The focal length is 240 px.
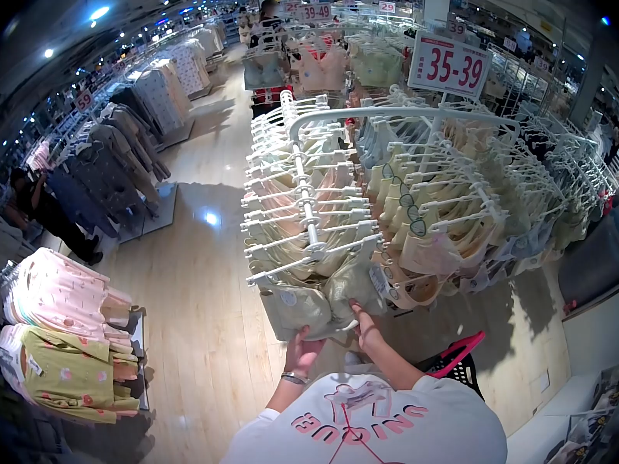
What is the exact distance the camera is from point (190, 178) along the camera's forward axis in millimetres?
2204

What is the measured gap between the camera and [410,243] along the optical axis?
1.858 feet

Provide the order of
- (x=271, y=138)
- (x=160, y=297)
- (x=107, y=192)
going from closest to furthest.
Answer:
(x=271, y=138) < (x=107, y=192) < (x=160, y=297)

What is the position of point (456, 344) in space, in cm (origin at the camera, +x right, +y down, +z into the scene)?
(61.2, 46.4, 76.8)

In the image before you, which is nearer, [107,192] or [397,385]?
[397,385]

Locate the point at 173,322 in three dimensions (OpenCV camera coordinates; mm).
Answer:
(-1066, 702, 1542)

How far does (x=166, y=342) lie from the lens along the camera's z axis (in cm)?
145.4

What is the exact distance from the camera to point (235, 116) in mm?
2905

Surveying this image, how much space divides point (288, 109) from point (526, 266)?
1.29 m

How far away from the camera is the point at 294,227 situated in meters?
0.59

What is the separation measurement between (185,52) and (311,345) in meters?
3.84

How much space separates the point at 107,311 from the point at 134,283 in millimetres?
653

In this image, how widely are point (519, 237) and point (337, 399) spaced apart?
70.2cm

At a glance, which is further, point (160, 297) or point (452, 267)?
point (160, 297)

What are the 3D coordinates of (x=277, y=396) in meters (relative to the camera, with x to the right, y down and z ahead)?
(-0.074, 0.378, 0.449)

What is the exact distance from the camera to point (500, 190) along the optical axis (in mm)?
598

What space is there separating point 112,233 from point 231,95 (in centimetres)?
269.5

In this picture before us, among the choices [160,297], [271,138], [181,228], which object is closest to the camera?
[271,138]

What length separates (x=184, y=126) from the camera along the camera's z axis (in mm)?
2687

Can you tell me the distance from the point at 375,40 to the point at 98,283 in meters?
2.41

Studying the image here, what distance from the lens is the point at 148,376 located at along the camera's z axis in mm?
1270

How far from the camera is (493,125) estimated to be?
70.2 cm

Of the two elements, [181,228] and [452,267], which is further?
[181,228]
